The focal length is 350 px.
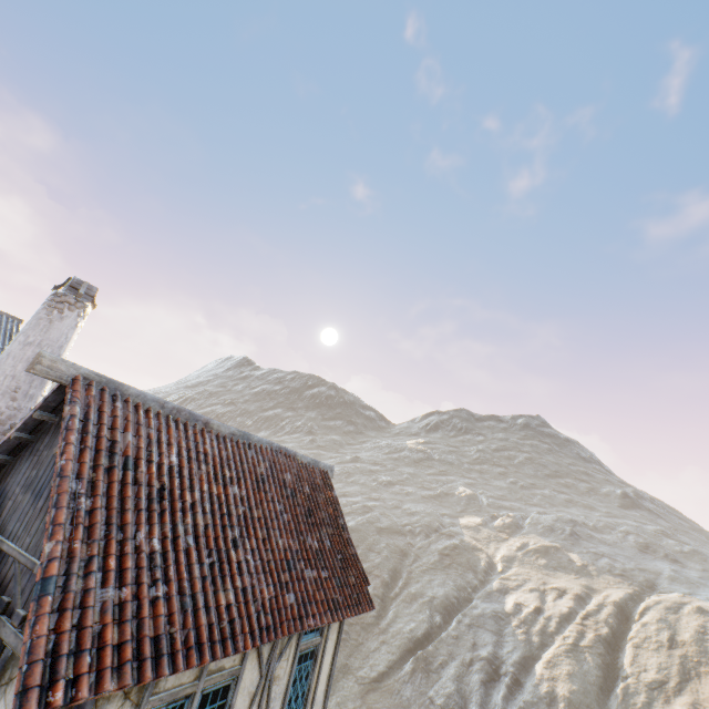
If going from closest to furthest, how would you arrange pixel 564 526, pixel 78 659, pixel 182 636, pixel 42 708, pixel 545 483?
pixel 42 708
pixel 78 659
pixel 182 636
pixel 564 526
pixel 545 483

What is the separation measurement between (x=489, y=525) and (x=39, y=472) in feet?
179

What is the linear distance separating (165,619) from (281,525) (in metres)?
3.26

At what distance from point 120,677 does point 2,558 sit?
2.36m

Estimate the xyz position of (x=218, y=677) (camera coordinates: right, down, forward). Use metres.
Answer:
(-1.95, 4.64, 5.09)

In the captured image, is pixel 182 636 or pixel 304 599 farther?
pixel 304 599

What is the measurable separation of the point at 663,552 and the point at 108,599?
6442 centimetres

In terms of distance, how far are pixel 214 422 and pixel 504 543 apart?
4814 centimetres

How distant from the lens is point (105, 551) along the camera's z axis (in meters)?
4.25

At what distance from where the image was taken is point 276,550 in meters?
6.93

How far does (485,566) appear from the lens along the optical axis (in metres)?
37.4

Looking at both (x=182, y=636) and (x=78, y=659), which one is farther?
(x=182, y=636)

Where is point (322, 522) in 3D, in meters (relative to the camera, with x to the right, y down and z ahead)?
(-0.81, 4.32, 9.13)

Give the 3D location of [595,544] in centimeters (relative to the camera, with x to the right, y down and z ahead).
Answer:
(3086, 2433, 4541)

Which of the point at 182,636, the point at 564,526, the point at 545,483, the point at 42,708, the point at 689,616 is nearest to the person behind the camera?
the point at 42,708

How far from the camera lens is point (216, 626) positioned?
15.9ft

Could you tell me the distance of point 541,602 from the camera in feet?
104

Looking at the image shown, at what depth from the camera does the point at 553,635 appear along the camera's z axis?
27.5 metres

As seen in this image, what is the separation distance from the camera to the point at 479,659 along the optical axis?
972 inches

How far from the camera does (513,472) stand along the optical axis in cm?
7769

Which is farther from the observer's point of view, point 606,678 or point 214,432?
point 606,678

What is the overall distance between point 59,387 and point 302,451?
75.6 m

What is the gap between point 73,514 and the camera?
420 cm
